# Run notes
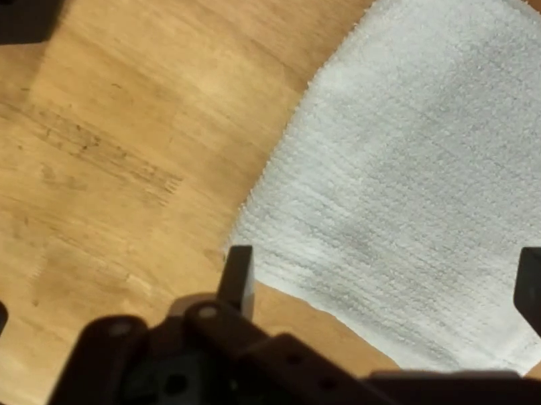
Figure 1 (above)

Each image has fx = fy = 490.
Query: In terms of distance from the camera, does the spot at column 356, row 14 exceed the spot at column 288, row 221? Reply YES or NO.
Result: NO
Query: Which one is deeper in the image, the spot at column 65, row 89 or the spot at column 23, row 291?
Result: the spot at column 23, row 291
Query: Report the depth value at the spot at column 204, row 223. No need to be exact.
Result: 30cm
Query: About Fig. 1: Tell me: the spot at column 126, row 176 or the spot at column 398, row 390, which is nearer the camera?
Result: the spot at column 398, row 390
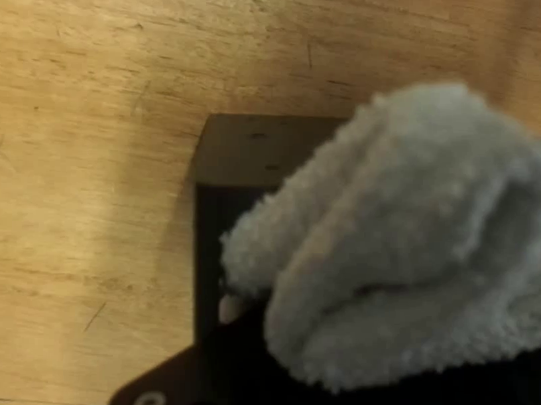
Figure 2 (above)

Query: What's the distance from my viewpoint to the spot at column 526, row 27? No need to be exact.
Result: 23cm
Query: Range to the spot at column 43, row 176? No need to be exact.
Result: 23cm
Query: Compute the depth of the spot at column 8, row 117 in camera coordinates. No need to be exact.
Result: 22cm
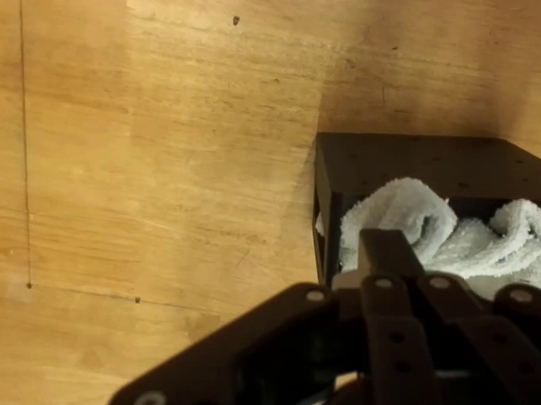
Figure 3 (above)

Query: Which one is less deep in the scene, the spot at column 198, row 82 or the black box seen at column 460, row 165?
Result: the black box seen at column 460, row 165
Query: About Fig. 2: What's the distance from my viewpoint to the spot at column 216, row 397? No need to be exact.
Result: 9cm
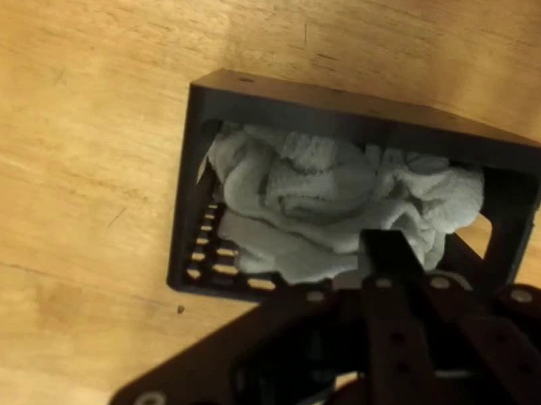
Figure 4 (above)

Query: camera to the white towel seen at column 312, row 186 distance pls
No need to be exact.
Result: 21cm
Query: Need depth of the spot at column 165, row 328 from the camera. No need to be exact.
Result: 34cm
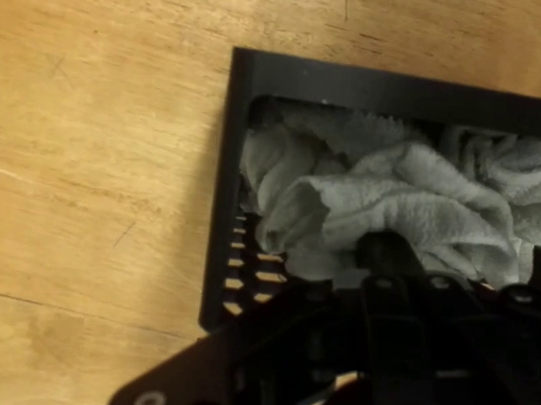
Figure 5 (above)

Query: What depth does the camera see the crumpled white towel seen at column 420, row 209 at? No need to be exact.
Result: 16cm
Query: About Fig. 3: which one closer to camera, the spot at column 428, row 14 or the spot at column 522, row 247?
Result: the spot at column 522, row 247
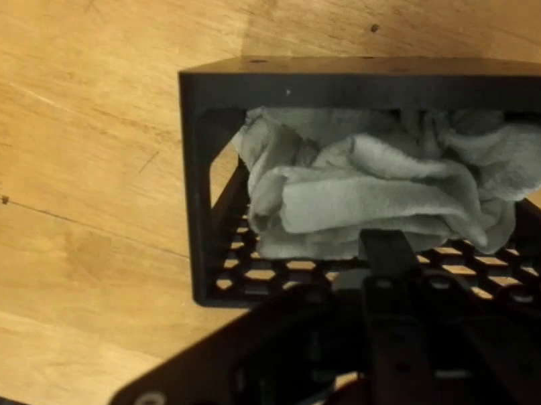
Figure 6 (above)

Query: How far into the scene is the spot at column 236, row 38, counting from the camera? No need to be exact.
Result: 27cm
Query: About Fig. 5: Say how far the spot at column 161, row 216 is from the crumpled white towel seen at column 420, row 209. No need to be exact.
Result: 15cm
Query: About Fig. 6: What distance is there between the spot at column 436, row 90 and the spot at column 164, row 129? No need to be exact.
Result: 19cm
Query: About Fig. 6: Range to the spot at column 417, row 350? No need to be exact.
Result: 9cm
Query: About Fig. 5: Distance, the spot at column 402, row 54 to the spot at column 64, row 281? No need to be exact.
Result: 22cm
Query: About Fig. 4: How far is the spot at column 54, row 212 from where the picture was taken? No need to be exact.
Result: 32cm
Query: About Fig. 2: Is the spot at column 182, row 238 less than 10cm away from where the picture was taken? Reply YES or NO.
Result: NO
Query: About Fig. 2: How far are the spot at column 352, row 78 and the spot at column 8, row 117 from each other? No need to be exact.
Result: 15cm
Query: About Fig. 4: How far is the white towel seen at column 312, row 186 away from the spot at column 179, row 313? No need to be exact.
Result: 18cm
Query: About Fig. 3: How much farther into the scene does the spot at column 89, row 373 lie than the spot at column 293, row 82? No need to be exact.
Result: 9cm
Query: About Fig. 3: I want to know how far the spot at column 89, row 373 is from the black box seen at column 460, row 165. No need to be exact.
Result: 35cm
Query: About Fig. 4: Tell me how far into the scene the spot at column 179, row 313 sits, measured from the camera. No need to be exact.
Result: 34cm
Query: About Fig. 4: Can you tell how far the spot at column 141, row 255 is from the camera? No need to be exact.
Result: 33cm
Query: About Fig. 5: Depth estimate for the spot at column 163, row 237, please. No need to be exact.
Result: 27cm
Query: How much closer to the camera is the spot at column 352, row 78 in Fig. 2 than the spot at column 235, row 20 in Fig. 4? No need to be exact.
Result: 5cm
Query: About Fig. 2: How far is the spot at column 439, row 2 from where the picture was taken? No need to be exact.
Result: 22cm
